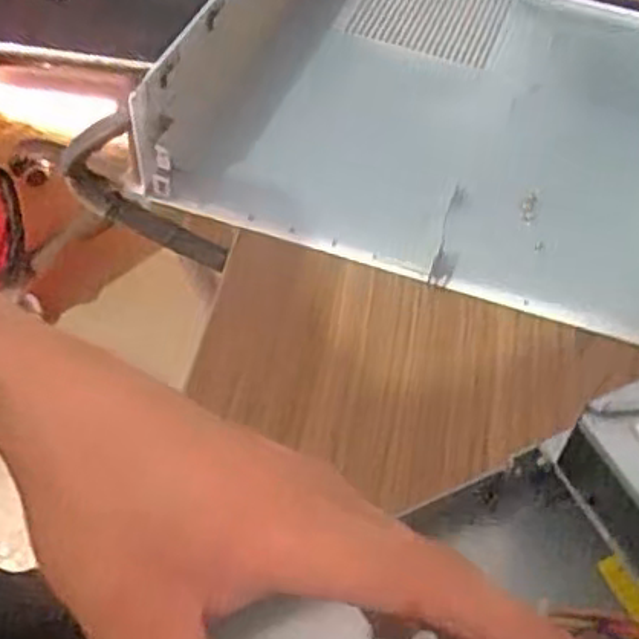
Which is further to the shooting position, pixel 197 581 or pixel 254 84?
pixel 254 84

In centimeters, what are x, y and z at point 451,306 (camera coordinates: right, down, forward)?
(6.9, -0.7, 44.4)

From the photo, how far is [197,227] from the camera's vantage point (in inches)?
40.65

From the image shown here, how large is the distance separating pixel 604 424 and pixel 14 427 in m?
0.197

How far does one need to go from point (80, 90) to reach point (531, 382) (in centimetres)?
117.4

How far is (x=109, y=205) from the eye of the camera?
1.012 m

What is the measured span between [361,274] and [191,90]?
14.1cm

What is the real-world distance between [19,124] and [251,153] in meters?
1.113

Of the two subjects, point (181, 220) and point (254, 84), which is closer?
point (254, 84)

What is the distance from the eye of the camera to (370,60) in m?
0.562

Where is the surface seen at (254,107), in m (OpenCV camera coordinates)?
(-0.037, -0.125, 0.513)

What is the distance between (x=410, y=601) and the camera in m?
0.205

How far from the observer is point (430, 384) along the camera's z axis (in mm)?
422

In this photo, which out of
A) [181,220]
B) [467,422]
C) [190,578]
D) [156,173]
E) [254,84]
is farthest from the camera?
[181,220]

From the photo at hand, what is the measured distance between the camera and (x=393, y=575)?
204mm

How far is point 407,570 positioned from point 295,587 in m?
0.028

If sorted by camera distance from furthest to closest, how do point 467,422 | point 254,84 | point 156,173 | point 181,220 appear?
1. point 181,220
2. point 254,84
3. point 156,173
4. point 467,422

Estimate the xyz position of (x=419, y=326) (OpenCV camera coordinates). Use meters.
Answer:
(0.052, 0.003, 0.437)

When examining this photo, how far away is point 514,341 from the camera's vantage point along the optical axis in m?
0.434

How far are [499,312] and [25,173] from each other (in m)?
1.170

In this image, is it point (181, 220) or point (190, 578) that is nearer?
point (190, 578)

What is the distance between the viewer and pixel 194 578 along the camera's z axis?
21.1 cm

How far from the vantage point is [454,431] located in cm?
41.5
